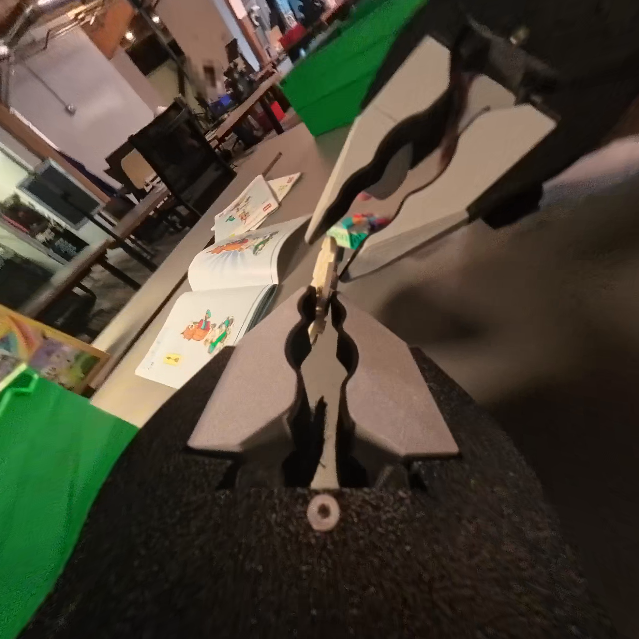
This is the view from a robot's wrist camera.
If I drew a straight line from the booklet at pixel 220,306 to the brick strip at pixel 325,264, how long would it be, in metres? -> 0.202 meters
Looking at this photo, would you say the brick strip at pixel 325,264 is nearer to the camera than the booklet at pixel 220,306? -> yes
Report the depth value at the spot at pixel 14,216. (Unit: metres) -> 4.537 meters
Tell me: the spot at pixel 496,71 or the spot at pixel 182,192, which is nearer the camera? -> the spot at pixel 496,71
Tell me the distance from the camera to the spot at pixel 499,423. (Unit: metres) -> 0.122 meters
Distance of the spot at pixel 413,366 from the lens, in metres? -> 0.087 meters
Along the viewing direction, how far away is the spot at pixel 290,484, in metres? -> 0.155 meters
